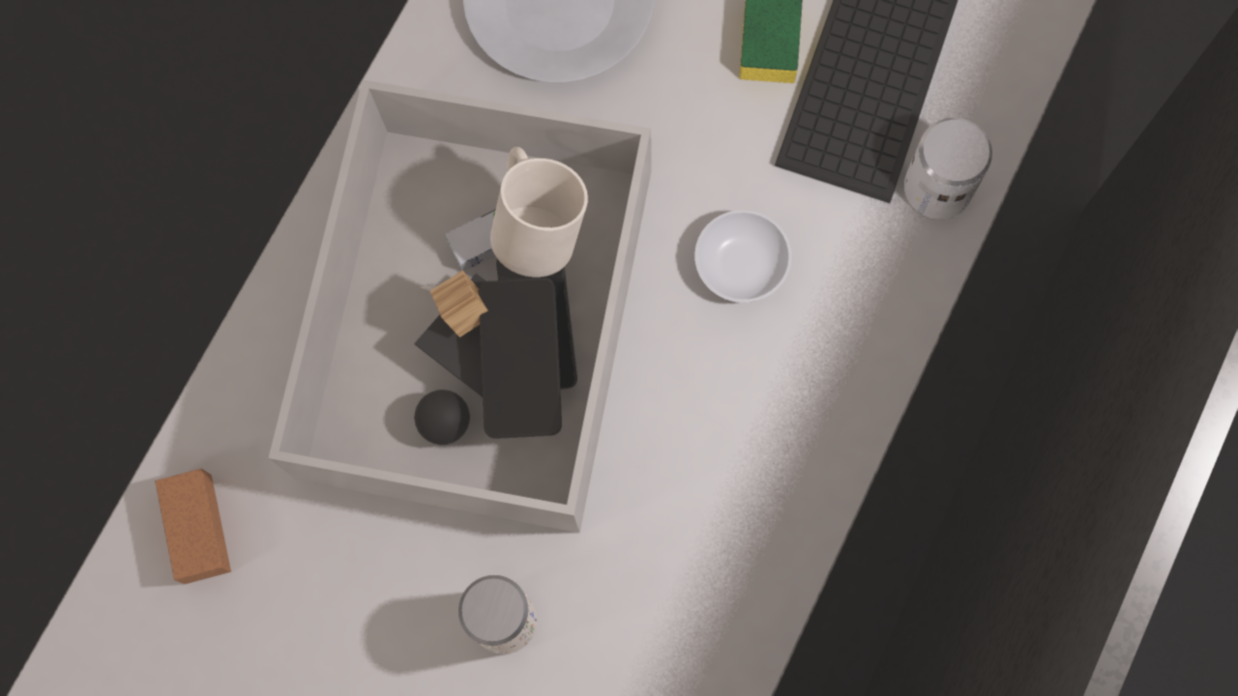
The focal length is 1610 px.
Physically, the box located at (192, 526) is about 11 cm in length.
To grasp the box located at (192, 526), the gripper must open about 6 cm.
